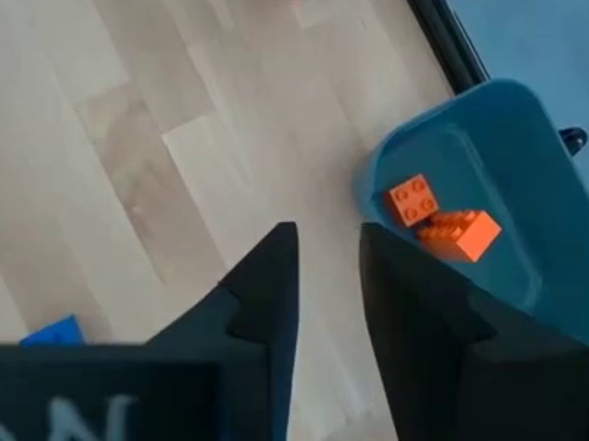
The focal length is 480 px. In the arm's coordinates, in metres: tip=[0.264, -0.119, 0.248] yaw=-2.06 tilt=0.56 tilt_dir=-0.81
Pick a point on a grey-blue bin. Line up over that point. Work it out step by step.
Grey-blue bin: at (551, 228)
Going straight down, the gripper lands at: (217, 258)
Offset right in the image ≈ 0.262 m
Offset up in the image ≈ 0.024 m
Image right, in the arm's axes = (cos(yaw), sin(yaw)) = (cos(-2.06), sin(-2.06)) = (-0.470, -0.883)
Image up, in the arm's axes = (-sin(yaw), cos(yaw)) = (0.883, -0.470)
Move = offset right · image right + offset up · image up = 0.262 · (-0.470, -0.883) + 0.024 · (0.883, -0.470) = (-0.102, -0.243) m
Target = tip + move = (0.264, -0.119) + (-0.102, -0.243) = (0.162, -0.362) m
Length of the move = √((-0.102)² + (-0.243)²) = 0.264 m
Lined up before the move (within 0.02 m)? 0.264 ≥ 0.02, so no
